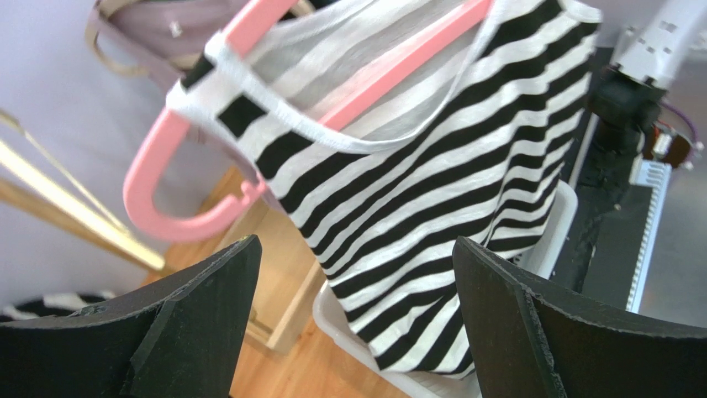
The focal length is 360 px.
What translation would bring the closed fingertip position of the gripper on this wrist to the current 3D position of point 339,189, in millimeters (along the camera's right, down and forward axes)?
(-13, -29, 124)

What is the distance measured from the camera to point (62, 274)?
67.4 cm

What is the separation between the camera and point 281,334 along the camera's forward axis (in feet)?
1.911

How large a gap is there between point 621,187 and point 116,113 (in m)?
0.904

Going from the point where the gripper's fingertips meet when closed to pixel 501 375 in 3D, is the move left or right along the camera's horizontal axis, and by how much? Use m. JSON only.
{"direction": "right", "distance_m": 0.041}

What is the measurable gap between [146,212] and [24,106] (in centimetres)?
55.1

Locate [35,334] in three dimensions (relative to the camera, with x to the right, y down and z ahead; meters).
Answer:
(-0.042, 0.017, 0.046)

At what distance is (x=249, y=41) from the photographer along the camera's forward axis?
0.198 meters

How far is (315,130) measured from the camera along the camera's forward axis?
0.231m

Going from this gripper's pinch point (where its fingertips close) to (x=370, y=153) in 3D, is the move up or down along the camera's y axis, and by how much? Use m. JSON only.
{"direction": "up", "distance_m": 0.055}

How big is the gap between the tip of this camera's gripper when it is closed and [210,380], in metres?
0.071

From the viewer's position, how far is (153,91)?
722mm

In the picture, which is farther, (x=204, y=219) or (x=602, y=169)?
(x=602, y=169)

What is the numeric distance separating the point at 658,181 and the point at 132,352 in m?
0.717

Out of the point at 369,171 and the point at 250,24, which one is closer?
the point at 250,24

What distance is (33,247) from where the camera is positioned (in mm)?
628

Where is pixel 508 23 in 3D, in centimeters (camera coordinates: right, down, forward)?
(10.6, -12.7, 25.1)

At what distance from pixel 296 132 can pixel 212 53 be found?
0.065m

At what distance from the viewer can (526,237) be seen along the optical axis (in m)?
0.440

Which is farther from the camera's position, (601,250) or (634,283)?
(601,250)

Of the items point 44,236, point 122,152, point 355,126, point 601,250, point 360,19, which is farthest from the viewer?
point 122,152

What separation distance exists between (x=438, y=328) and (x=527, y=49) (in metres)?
0.337

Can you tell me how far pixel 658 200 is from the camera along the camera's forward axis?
1.788 ft

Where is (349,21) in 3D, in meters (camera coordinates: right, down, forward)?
(-0.005, -0.112, 0.221)

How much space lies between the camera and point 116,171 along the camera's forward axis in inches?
27.79

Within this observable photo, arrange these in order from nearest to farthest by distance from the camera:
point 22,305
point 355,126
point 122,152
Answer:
1. point 355,126
2. point 22,305
3. point 122,152

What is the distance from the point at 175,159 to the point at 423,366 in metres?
0.676
